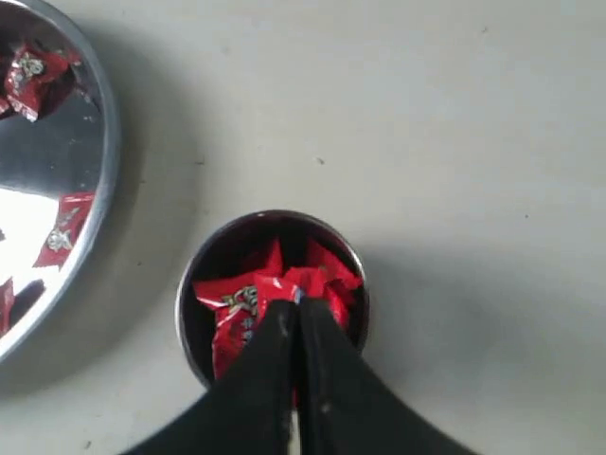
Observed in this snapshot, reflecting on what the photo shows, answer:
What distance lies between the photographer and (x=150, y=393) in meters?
0.228

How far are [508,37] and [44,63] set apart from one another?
26.2 cm

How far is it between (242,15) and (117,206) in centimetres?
13.6

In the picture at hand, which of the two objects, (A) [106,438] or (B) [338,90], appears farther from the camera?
(B) [338,90]

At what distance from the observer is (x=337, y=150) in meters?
0.255

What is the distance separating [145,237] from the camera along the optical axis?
251 millimetres

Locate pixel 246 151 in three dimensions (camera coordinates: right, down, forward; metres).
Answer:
(-0.031, -0.032, 0.260)

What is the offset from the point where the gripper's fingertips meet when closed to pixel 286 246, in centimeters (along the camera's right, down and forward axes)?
(-0.6, -1.7, 5.9)

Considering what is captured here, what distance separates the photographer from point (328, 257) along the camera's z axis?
176 mm

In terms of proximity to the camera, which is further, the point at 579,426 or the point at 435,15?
the point at 435,15

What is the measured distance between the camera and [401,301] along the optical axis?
0.228 meters

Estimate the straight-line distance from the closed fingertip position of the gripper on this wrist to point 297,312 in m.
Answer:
0.015

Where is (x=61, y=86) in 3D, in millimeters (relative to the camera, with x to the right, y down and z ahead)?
(-142, -71, 277)

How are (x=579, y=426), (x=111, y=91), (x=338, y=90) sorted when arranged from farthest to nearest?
(x=338, y=90), (x=111, y=91), (x=579, y=426)

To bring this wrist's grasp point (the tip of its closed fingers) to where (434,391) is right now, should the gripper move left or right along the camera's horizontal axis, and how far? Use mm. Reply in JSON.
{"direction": "right", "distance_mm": 61}

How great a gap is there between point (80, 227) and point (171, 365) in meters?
0.082

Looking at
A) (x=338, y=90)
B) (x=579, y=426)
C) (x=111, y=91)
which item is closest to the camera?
(x=579, y=426)

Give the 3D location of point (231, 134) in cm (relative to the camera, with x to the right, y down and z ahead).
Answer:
(-4.0, -4.2, 26.4)

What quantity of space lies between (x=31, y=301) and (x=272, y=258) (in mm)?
142

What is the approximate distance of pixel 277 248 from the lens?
0.575 feet

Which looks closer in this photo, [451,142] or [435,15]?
[451,142]

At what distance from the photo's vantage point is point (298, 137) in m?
0.259

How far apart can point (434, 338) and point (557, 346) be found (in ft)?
0.180

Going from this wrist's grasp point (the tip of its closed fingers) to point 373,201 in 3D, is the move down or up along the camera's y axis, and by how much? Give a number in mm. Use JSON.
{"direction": "up", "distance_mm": 35}

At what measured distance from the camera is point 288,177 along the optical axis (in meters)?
0.253

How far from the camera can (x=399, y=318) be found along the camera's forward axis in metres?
0.226

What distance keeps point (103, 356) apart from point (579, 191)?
251mm
